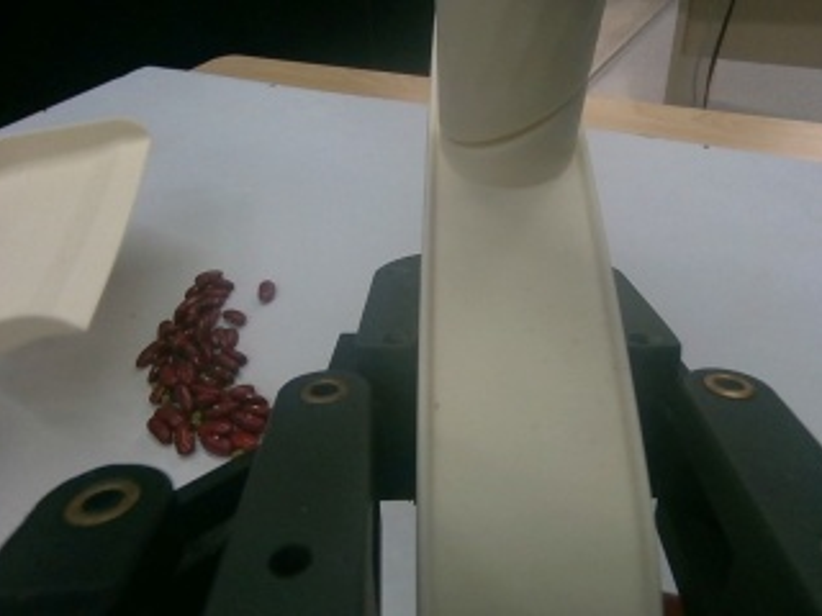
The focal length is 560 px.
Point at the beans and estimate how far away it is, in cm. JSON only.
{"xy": [204, 365], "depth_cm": 26.1}
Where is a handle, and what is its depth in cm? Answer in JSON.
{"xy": [527, 386], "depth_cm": 7.4}
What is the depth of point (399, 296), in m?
0.095
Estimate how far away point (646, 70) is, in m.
2.184
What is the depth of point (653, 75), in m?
2.148
